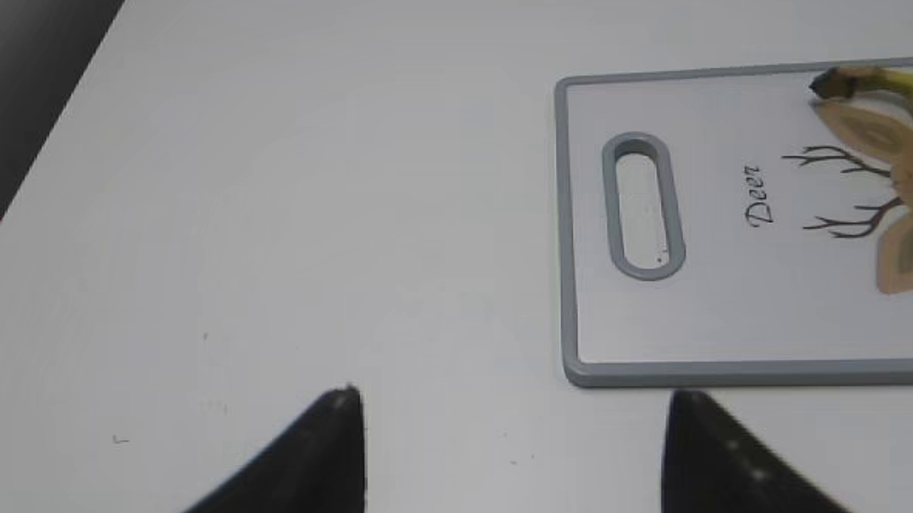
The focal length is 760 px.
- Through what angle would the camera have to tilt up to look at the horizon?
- roughly 51°
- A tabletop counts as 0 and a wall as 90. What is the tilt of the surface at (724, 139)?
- roughly 0°
